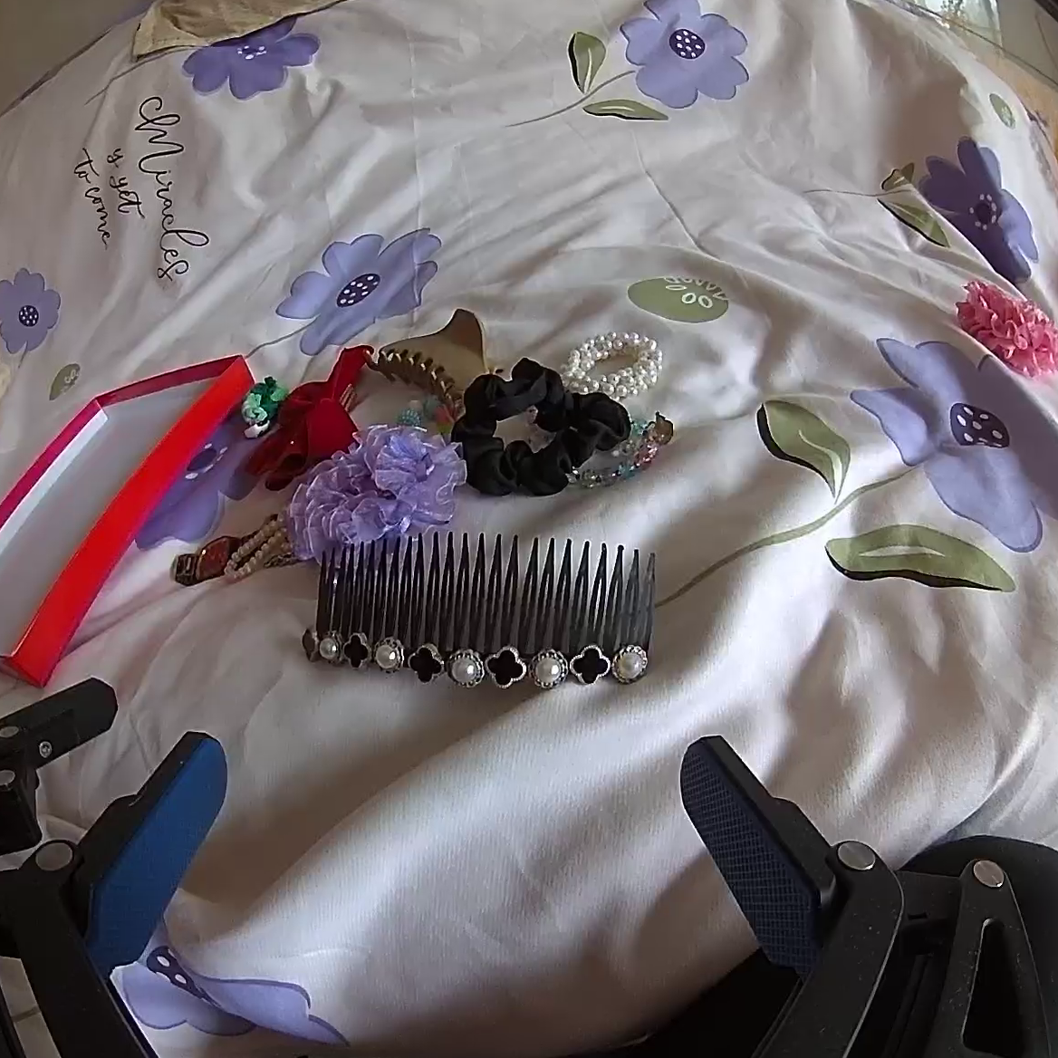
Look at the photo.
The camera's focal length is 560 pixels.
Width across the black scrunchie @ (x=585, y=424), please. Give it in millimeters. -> 59 mm.
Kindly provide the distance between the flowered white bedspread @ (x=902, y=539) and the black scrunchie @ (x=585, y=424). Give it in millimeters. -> 148 mm.
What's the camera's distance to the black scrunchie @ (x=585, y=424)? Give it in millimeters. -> 234 mm.
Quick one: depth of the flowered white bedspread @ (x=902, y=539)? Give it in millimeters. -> 169 mm.
